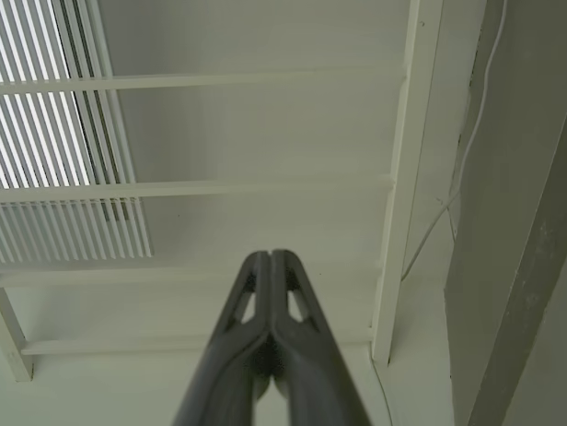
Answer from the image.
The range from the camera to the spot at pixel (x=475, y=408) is 95.3cm.
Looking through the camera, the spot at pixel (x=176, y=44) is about 90.5cm away.
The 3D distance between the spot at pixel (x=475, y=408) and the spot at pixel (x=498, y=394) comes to 6.0cm.
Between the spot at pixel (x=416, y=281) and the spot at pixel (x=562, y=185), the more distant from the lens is the spot at pixel (x=416, y=281).
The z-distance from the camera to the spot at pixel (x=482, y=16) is 90.7cm.
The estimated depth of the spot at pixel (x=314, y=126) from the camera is 102.9cm.
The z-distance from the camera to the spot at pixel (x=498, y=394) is 92.8cm.
